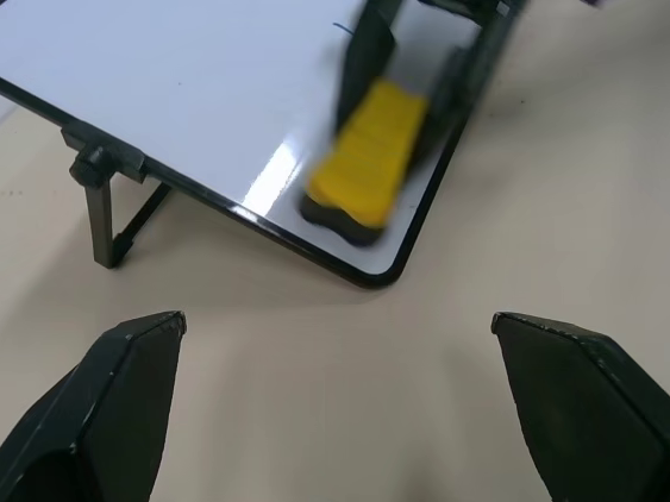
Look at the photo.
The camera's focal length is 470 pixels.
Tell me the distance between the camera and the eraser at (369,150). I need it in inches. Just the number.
6.9
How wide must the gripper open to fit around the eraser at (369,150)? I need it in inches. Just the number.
1.1
